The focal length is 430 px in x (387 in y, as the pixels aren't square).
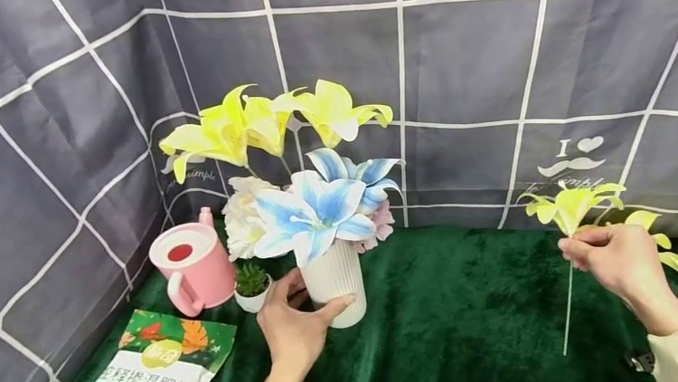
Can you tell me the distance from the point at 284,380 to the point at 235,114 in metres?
0.318

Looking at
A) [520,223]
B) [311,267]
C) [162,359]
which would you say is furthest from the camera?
[520,223]

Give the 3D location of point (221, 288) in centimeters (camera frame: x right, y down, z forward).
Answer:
(-17.8, 16.5, 65.7)

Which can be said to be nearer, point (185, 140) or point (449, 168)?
point (185, 140)

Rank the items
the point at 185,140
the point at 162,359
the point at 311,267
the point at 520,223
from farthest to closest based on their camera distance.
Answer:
the point at 520,223 → the point at 162,359 → the point at 311,267 → the point at 185,140

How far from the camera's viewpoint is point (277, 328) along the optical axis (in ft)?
1.638

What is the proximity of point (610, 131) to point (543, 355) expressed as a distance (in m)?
0.340

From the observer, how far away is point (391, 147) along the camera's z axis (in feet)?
2.044

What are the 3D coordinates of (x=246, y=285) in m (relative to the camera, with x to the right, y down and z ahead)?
(-0.131, 0.149, 0.615)

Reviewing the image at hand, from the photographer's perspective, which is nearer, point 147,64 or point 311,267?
point 311,267

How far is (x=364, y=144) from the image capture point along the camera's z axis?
2.064ft

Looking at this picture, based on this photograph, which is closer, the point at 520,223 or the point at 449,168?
the point at 449,168

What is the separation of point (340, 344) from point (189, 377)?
0.197 m

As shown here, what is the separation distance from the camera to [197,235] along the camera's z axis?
0.638 metres

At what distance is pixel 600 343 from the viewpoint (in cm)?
52.7

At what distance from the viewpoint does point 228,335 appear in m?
0.601

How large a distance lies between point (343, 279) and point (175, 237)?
271mm

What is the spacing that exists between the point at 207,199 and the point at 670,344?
71.4 centimetres

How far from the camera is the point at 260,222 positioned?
1.418 ft

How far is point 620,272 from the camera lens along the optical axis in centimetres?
42.6

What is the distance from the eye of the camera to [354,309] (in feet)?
1.920

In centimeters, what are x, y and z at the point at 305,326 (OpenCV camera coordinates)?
(-4.0, 17.7, 49.9)

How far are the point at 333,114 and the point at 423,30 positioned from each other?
170 millimetres
